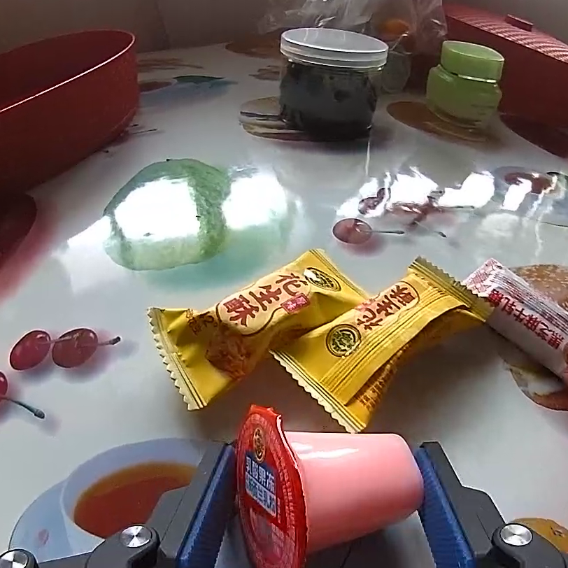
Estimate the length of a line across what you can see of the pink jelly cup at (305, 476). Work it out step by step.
True size ≈ 4.1 cm
Edge pixels: (240, 520), (371, 433)
Size in the image = sqrt((371 - 240)^2 + (520 - 433)^2) = 157 px
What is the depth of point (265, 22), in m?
0.32
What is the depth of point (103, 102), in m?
0.21
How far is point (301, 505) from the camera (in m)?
0.08
